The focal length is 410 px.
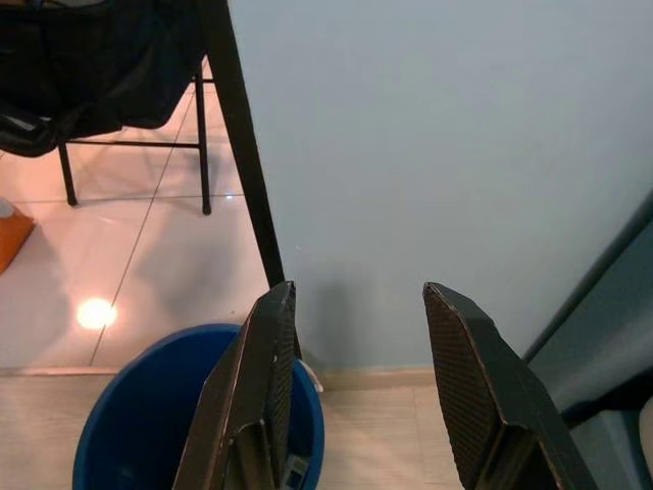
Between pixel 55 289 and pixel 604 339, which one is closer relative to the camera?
pixel 604 339

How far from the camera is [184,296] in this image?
983 millimetres

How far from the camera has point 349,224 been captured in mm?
471

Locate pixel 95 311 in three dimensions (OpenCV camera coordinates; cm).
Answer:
(-54.9, 16.6, 96.8)

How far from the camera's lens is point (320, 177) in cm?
41.4

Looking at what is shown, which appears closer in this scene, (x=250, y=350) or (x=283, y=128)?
(x=250, y=350)

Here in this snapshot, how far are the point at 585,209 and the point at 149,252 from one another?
0.973 meters

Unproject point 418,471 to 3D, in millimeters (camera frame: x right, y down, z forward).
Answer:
(170, 426, 760)

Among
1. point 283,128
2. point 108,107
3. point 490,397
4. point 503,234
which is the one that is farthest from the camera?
point 108,107

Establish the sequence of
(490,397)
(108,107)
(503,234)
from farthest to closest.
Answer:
1. (108,107)
2. (503,234)
3. (490,397)

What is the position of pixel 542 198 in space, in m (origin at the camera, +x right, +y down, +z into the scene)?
(0.230, -0.046, 0.439)

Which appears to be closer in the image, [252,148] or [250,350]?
[250,350]

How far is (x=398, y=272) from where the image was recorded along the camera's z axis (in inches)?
21.46

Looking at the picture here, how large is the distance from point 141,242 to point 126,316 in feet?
0.730

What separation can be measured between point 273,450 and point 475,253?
0.488m

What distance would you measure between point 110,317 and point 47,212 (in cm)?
44.4

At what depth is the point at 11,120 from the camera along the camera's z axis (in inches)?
31.54

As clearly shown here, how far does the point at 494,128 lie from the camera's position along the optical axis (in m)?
0.368

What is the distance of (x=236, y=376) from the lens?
0.242 ft

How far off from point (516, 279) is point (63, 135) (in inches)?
32.18

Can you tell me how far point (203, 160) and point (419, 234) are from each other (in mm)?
783

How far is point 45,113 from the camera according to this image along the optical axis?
802 millimetres

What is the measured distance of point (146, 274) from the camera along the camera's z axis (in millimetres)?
1027
